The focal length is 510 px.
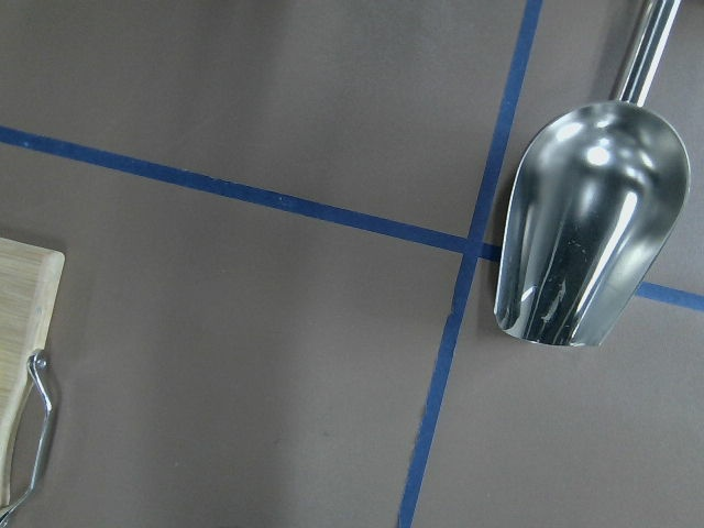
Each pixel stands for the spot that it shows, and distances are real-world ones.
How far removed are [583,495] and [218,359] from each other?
25.6 centimetres

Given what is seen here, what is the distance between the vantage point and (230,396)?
32.7cm

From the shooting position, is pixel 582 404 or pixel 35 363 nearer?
pixel 35 363

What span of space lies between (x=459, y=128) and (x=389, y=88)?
0.05 m

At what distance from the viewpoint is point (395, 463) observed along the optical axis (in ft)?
1.09

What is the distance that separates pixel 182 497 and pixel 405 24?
13.19 inches

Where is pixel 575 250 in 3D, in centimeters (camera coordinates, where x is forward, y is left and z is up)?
(29.9, -13.1, 0.7)

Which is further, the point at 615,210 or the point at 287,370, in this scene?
the point at 287,370

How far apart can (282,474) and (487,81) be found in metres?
0.28

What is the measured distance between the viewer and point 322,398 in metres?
0.33

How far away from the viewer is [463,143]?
0.33 metres

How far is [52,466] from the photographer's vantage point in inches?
12.80

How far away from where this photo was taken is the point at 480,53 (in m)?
0.32

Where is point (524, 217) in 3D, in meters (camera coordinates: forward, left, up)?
(0.302, -0.101, 0.027)

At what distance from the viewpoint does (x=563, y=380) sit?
332mm

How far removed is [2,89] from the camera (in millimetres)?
317

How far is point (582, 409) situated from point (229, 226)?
0.848ft

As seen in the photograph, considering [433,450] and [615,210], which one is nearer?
[615,210]

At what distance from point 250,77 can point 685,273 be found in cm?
30.8

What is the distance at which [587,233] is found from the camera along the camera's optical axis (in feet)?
0.97

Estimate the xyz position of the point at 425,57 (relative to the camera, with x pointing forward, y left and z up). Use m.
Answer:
(0.322, -0.045, 0.130)
